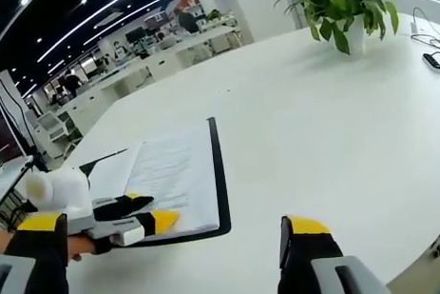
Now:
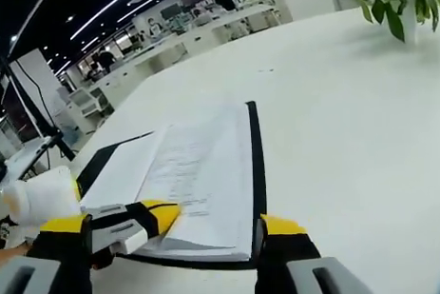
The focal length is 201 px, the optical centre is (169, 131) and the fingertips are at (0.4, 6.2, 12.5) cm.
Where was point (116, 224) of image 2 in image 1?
[117, 219]
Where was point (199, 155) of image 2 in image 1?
[171, 163]
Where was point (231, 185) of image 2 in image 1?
[199, 182]
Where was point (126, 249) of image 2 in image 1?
[124, 241]
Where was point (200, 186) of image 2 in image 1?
[174, 185]
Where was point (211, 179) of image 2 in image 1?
[182, 179]
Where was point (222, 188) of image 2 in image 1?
[192, 185]
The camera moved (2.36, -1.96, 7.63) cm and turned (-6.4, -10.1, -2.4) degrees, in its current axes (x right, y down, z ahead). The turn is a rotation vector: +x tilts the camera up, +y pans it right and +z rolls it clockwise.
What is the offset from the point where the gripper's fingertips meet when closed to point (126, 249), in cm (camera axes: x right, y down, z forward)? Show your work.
In image 1: (124, 241)
Lens distortion: too large to triangulate
Depth by eye ≈ 17.2 cm
Right of the camera ≈ -4.3 cm
Down from the camera ≈ 11.7 cm
From the fingertips = (right, down, depth) − fingertips = (-4.3, 11.7, 17.2) − (0.4, 6.2, 12.5) = (-4.7, 5.5, 4.7) cm
Between the fingers? no
